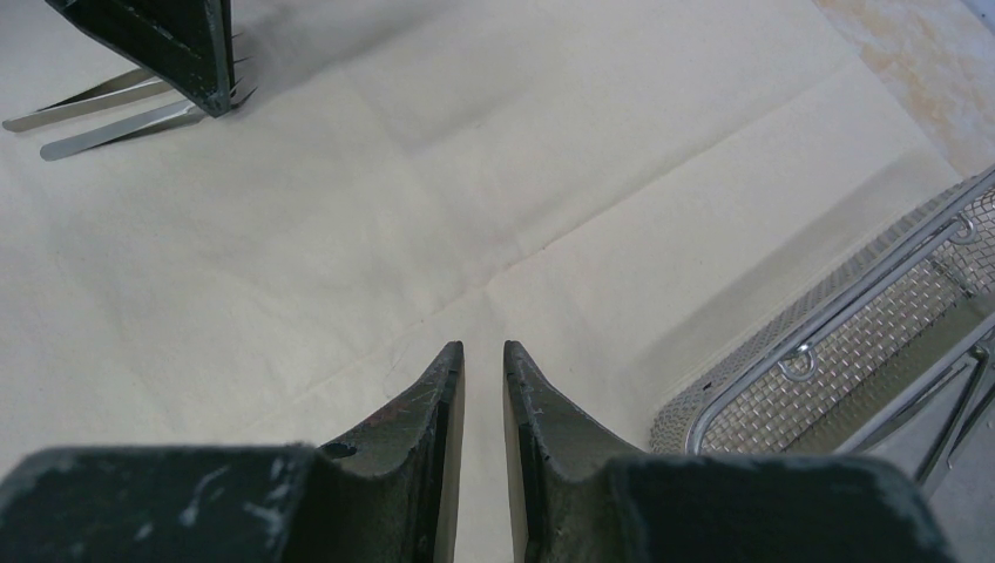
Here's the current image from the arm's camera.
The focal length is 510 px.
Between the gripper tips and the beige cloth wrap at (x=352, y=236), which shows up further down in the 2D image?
In the 2D image, the gripper tips appear further down.
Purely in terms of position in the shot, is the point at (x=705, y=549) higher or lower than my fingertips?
In the shot, the point at (x=705, y=549) appears lower than the fingertips.
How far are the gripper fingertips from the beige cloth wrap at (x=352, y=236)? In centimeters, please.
The gap is 15.5 cm.
